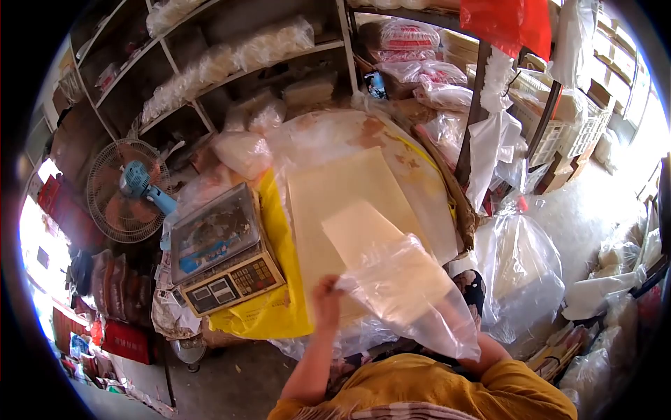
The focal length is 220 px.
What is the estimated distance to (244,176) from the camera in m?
0.72

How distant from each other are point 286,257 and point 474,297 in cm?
52.5

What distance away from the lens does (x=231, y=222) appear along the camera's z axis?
1.745 ft

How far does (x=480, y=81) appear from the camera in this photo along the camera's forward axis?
0.33 metres

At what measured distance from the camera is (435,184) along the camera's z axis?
621 mm

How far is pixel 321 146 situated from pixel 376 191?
11.79 inches

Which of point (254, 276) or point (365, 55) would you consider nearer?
point (254, 276)

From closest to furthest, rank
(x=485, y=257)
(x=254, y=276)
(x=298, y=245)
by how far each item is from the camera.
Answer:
(x=254, y=276) → (x=298, y=245) → (x=485, y=257)

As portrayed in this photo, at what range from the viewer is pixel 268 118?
0.87 metres

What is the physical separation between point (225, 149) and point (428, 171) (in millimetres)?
712

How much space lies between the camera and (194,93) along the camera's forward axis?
0.64 metres

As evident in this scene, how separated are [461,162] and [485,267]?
395mm

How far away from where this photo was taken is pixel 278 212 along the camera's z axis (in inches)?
24.57

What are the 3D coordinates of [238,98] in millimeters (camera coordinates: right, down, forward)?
(-717, -694, 1138)

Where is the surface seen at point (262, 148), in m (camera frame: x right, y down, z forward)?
(-0.304, -0.200, 0.699)

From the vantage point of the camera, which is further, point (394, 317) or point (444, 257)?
point (444, 257)

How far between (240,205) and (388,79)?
83.1cm

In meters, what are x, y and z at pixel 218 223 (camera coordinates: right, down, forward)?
(-0.370, 0.049, 0.531)

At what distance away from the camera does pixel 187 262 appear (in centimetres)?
46.4

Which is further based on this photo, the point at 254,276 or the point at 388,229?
the point at 254,276

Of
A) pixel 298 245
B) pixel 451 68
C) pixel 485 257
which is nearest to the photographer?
pixel 298 245

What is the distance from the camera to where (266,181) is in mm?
707

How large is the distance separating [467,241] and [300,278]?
0.48m
